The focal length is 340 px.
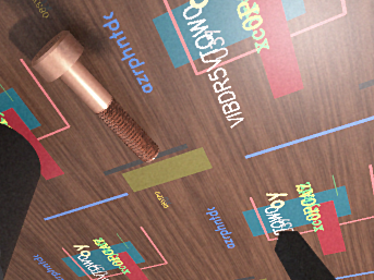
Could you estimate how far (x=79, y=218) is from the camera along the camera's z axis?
299 millimetres

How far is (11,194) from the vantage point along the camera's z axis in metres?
0.203

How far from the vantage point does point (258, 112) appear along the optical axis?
24.8cm

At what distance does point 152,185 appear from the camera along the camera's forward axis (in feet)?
0.924

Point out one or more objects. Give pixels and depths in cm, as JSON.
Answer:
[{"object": "bolt", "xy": [91, 92], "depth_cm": 19.7}]

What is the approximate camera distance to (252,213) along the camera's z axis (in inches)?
12.29
